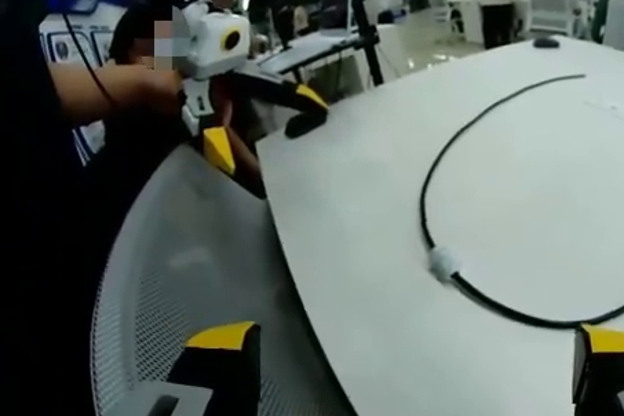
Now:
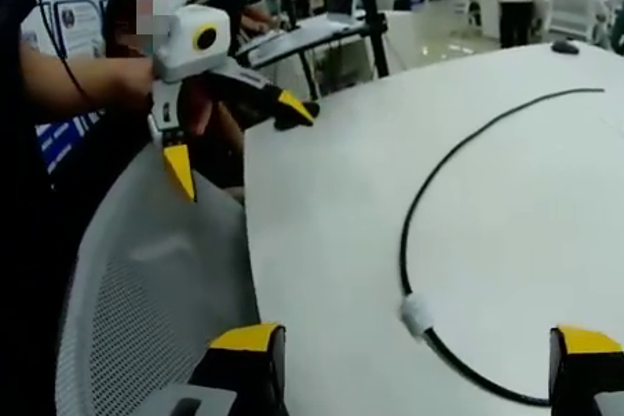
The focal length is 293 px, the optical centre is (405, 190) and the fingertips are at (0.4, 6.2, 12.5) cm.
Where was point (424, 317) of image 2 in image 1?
[450, 263]
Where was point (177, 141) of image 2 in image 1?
[214, 125]
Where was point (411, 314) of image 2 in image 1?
[438, 262]
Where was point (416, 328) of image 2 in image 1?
[443, 274]
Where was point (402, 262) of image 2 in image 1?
[424, 225]
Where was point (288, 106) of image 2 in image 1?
[306, 97]
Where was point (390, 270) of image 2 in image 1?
[412, 234]
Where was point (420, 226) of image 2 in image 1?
[435, 199]
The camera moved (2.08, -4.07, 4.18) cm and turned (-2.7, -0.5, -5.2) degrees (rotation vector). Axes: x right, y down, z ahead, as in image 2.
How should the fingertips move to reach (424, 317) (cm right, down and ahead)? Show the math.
Match in image 1: (450, 263)
Lens distortion: too large to triangulate
Depth ~ 20.7 cm
Right of the camera ~ 1.4 cm
Down from the camera ~ 9.7 cm
From the fingertips = (right, down, depth) - fingertips = (1.4, 9.7, 20.7) - (0.4, 6.2, 12.5) = (1.0, 3.5, 8.2) cm
Between the fingers? no
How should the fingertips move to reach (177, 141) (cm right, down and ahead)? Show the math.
Match in image 1: (214, 125)
Lens distortion: too large to triangulate
Depth ~ 18.8 cm
Right of the camera ~ -19.3 cm
Down from the camera ~ -4.1 cm
From the fingertips = (right, down, depth) - fingertips = (-19.3, -4.1, 18.8) - (0.4, 6.2, 12.5) = (-19.7, -10.3, 6.3) cm
Between the fingers? no
